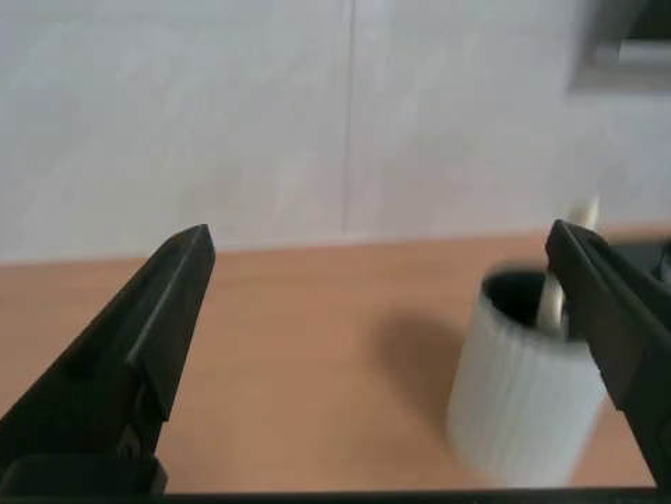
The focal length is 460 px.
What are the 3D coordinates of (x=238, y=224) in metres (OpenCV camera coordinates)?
(-0.188, -0.053, 0.898)

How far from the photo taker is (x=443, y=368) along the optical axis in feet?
2.040

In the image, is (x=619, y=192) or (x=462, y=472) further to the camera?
(x=619, y=192)

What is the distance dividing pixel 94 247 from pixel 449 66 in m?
0.730

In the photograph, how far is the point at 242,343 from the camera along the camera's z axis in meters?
0.650

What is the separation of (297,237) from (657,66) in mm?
801

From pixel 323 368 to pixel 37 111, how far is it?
23.65 inches

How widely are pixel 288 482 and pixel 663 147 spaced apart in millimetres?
1070

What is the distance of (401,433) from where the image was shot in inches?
20.78

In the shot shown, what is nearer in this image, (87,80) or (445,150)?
(87,80)

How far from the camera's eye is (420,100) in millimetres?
835

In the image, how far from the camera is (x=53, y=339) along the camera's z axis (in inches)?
25.18

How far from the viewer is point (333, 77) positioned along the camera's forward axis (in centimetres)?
78.6

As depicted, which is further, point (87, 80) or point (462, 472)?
point (87, 80)

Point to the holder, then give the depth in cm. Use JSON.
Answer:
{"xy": [517, 392], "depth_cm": 41.5}

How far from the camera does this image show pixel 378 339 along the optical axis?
671 mm

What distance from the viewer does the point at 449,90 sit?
0.836 metres

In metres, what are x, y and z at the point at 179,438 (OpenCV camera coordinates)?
(-0.173, 0.207, 0.508)
